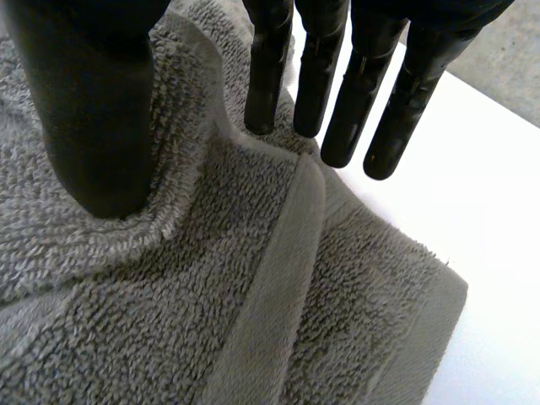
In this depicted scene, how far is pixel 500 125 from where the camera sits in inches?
15.11

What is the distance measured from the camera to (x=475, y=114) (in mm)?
383

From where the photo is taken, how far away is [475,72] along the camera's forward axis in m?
0.47

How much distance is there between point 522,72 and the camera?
0.43 m

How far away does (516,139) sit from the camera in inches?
14.27

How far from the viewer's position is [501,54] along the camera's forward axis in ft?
1.44

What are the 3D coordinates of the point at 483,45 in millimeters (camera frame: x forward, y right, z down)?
(451, 297, -212)

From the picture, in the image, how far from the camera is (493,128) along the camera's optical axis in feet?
1.20

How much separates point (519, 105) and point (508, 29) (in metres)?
0.10

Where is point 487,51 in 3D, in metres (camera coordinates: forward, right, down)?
(0.450, 0.301, -0.202)

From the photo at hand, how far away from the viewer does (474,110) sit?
393mm

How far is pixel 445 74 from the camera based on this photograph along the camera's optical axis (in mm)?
471

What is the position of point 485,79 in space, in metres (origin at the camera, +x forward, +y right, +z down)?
(0.459, 0.305, -0.168)
